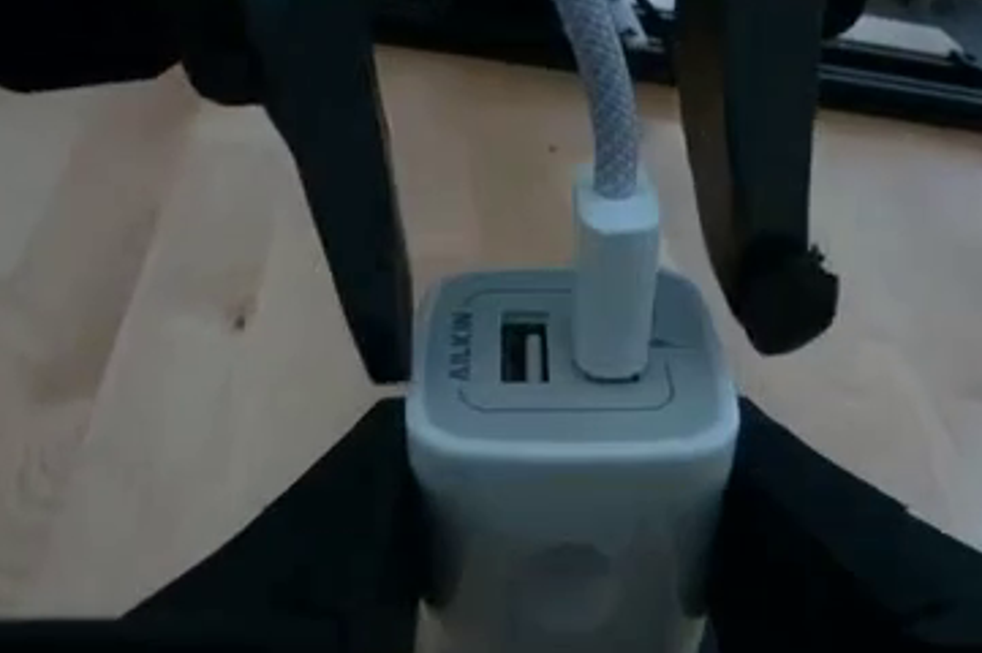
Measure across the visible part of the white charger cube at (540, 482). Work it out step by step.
True span: about 3.0 cm
Edges: (420, 482), (724, 482)
Span in the image = 724 - 420 = 304 px
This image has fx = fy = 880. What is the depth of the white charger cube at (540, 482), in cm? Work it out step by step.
Distance = focal length * true span / span in the image = 880 * 3.0 / 304 = 8.7 cm
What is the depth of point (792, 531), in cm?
7.3
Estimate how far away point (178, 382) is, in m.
0.283
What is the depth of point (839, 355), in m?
0.356
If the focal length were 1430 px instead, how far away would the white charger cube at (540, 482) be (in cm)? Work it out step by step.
Distance = focal length * true span / span in the image = 1430 * 3.0 / 304 = 14.1 cm
